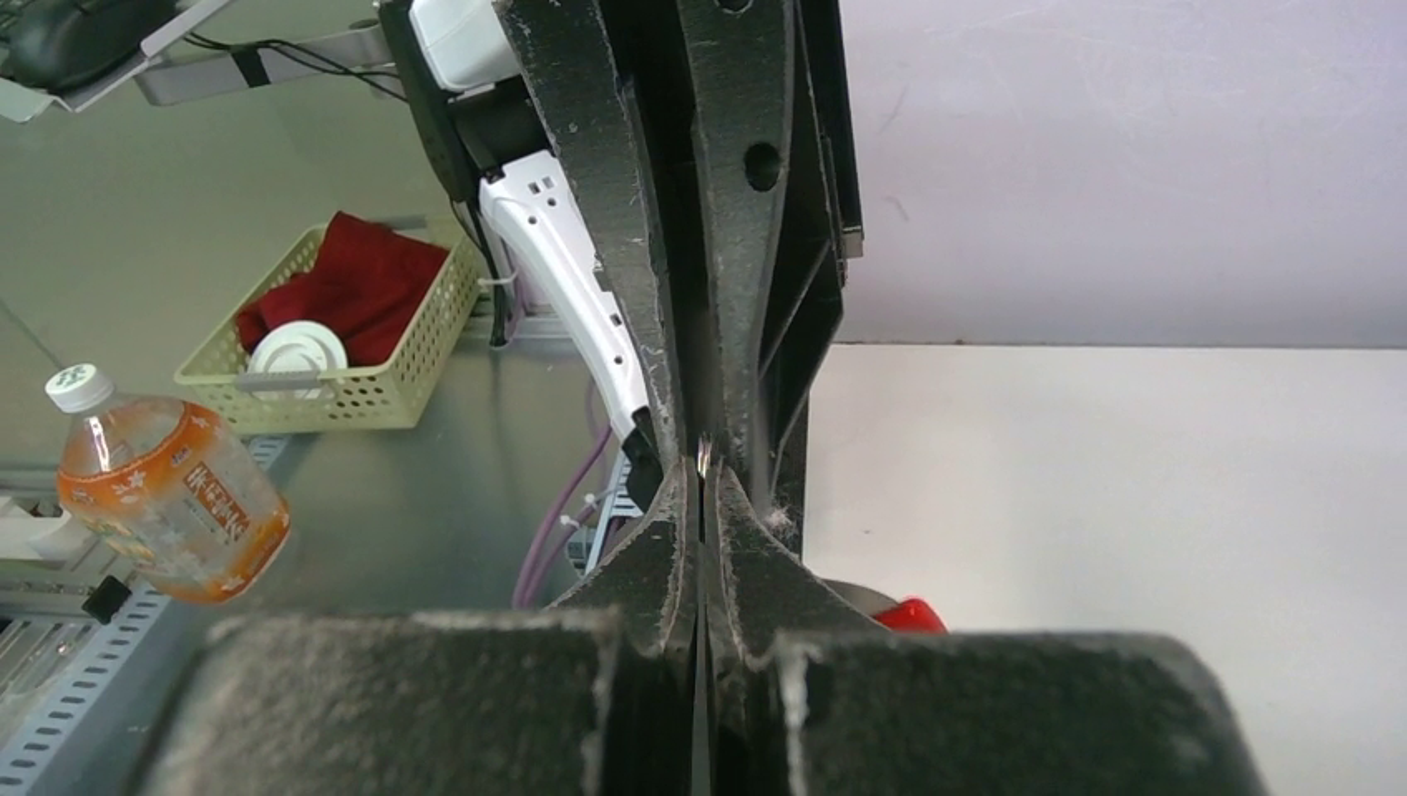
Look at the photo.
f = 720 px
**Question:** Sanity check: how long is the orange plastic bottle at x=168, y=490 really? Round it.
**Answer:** about 19 centimetres

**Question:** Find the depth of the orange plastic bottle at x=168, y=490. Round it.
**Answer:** about 48 centimetres

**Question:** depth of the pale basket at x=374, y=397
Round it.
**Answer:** about 65 centimetres

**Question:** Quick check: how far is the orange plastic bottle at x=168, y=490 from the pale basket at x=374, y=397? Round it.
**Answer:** about 19 centimetres

